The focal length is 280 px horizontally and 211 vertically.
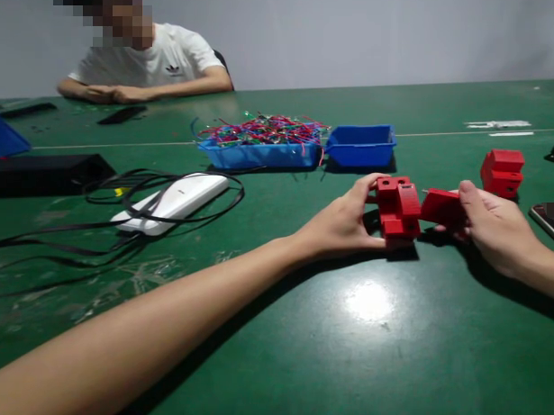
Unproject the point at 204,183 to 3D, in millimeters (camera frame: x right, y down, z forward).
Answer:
(-103, -50, 469)

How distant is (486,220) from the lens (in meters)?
0.22

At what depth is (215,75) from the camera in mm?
1212

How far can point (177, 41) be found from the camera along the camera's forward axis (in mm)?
1240

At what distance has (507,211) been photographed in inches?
8.51

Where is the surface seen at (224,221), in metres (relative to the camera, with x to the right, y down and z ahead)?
(-0.065, 0.025, 0.413)

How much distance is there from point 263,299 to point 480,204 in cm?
24.1

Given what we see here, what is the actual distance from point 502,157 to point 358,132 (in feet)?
0.88

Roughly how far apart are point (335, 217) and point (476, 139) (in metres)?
0.46

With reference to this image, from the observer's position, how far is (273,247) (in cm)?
28.9

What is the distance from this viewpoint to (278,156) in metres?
0.51

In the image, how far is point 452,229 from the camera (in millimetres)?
270

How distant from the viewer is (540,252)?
7.26 inches

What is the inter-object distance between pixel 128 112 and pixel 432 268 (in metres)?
1.13

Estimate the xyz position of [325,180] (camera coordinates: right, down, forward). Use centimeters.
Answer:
(8.0, -6.1, 46.1)

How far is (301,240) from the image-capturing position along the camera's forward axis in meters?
0.29
